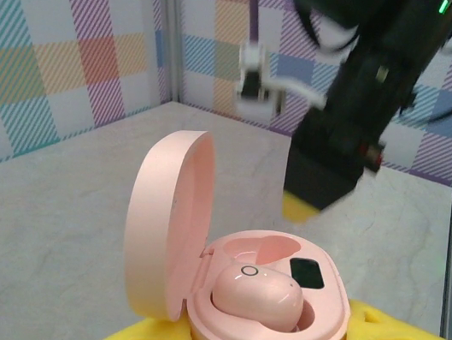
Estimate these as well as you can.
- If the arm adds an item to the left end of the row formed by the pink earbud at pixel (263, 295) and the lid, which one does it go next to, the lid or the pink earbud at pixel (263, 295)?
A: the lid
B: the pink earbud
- A
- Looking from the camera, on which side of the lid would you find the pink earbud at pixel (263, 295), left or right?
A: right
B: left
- A
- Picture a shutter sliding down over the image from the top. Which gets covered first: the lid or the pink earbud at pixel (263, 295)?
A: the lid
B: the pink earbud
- A
